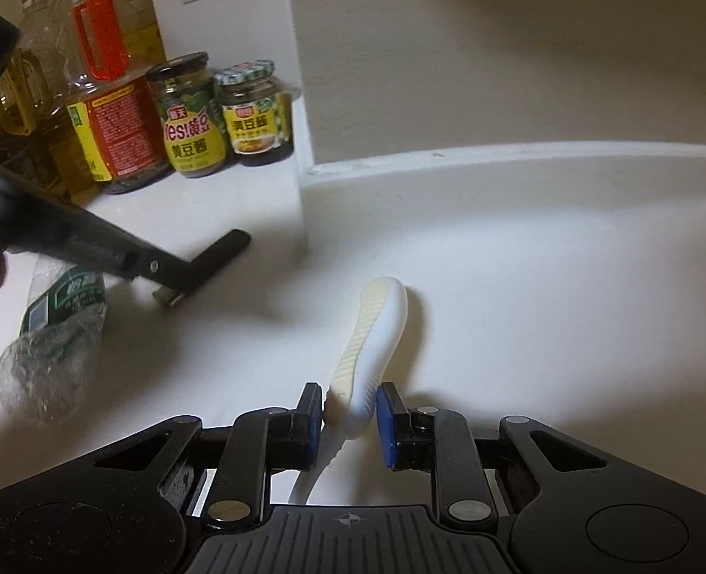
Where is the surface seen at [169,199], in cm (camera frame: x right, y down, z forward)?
(-17.9, -8.6, 36.6)

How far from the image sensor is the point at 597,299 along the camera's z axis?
21.6cm

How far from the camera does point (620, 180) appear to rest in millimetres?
261

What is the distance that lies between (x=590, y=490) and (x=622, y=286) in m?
0.21

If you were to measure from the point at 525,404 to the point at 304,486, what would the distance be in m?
0.11

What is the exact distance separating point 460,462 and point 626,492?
3.3cm

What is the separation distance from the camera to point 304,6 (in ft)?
0.58

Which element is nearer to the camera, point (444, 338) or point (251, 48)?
point (444, 338)

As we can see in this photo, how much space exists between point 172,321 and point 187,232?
105mm

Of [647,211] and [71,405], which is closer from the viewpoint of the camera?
[71,405]

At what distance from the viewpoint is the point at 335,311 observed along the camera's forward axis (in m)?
0.23

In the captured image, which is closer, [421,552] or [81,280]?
[421,552]

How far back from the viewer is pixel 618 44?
200mm

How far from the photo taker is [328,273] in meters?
0.26

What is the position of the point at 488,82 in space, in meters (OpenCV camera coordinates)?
(0.084, -0.125, 0.218)

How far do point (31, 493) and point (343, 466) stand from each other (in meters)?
0.13

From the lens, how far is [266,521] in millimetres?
55

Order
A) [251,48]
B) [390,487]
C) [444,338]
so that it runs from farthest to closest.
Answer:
[251,48] > [444,338] > [390,487]

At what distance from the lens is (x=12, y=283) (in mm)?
302

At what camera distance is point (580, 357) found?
189 millimetres

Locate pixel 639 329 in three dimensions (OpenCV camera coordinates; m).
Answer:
(0.168, 0.025, 0.196)

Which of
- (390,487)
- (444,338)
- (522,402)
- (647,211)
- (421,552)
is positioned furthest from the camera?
(647,211)

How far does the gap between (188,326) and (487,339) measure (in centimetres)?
17.3
